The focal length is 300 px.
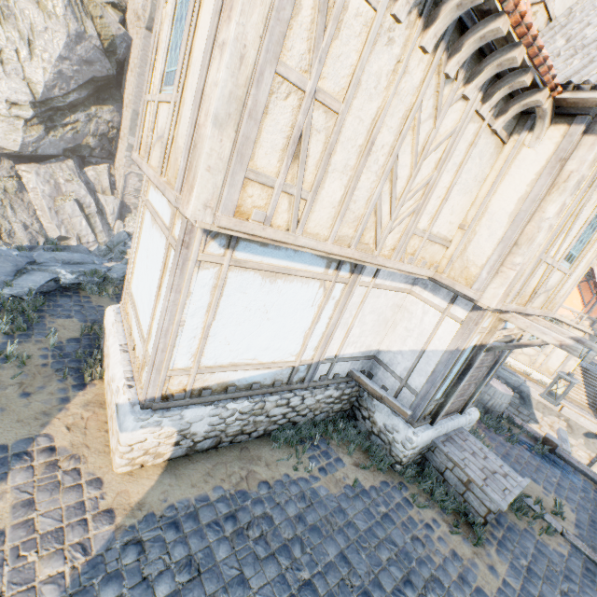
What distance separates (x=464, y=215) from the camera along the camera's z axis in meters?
5.27

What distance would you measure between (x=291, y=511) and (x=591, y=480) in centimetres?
993

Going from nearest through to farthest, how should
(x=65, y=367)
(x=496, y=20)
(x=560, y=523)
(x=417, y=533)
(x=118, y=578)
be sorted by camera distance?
(x=496, y=20) < (x=118, y=578) < (x=417, y=533) < (x=65, y=367) < (x=560, y=523)

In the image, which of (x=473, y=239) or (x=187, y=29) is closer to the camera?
(x=187, y=29)

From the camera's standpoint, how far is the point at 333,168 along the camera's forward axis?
3389 mm

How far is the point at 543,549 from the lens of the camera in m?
5.96

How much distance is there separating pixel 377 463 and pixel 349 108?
250 inches

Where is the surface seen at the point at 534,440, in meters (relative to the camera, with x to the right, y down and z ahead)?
(7.78, 4.70, 9.86)

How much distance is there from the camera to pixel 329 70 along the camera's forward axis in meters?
2.85

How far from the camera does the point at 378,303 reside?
20.4 ft

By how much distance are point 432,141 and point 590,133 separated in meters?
2.29

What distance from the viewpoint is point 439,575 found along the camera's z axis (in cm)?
476

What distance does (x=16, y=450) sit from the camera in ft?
13.8

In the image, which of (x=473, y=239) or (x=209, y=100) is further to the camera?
(x=473, y=239)

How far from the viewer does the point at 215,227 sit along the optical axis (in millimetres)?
3049

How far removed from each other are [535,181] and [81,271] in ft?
34.4

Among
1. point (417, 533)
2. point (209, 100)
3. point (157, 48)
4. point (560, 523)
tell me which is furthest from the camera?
point (560, 523)

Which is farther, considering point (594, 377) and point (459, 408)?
point (594, 377)

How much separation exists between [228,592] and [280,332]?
3383mm

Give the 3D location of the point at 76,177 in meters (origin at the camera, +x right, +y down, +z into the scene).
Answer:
(-20.12, -10.93, 27.00)

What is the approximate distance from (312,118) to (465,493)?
7285 millimetres

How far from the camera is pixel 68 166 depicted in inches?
1053

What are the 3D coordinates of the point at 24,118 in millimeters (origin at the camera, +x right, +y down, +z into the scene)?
(-21067, -13817, 22969)
